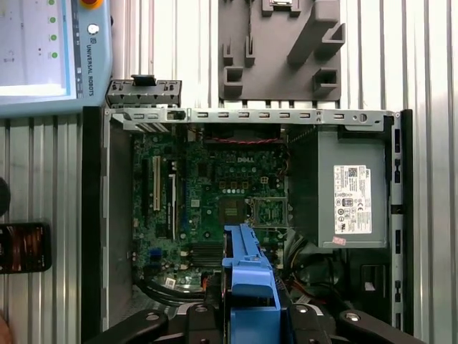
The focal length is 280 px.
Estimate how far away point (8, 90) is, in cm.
44.2
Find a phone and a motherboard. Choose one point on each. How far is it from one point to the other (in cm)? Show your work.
Phone: pixel (22, 247), depth ≈ 45.2 cm
Motherboard: pixel (215, 193), depth ≈ 45.6 cm
Gap across the image ≈ 32.3 cm
Depth gap = 45.6 − 45.2 = 0.4 cm
Straight-line distance = √(gap across the image² + depth gap²) = √(32.3² + 0.4²) = 32.3 cm
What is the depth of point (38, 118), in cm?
46.8
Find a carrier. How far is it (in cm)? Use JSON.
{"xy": [249, 276], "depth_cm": 11.9}
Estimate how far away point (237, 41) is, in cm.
47.1
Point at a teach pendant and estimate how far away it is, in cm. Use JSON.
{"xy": [42, 58], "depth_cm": 44.1}
